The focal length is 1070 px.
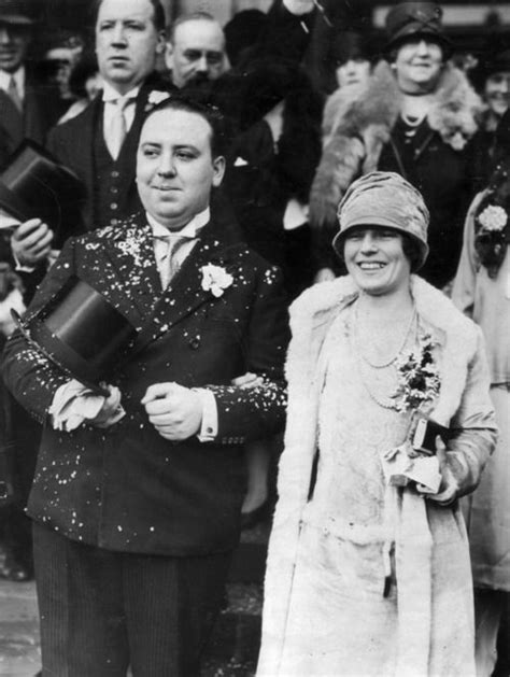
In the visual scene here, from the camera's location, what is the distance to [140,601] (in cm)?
309

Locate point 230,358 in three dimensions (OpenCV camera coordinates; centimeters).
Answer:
(-7, 6, 319)

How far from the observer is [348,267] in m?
3.15

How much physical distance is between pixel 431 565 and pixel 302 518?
389 mm

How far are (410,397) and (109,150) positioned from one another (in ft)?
4.40

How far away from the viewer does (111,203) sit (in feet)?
11.5

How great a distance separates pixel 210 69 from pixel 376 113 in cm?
58

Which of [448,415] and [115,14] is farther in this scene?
[115,14]

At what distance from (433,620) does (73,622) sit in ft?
3.44

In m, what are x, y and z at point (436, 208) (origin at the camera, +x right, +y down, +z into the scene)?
(0.60, -0.43, 3.51)

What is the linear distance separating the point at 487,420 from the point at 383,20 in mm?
1390

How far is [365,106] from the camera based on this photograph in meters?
3.59

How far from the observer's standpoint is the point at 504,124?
11.4 ft

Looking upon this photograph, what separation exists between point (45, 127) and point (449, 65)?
4.53ft

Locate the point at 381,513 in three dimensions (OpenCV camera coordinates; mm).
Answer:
(357, 495, 3008)

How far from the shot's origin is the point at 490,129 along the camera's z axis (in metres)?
3.51

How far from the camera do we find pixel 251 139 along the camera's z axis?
3.56 m

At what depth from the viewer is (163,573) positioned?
308 cm

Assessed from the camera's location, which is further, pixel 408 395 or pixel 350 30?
pixel 350 30

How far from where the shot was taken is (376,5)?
3.52 m
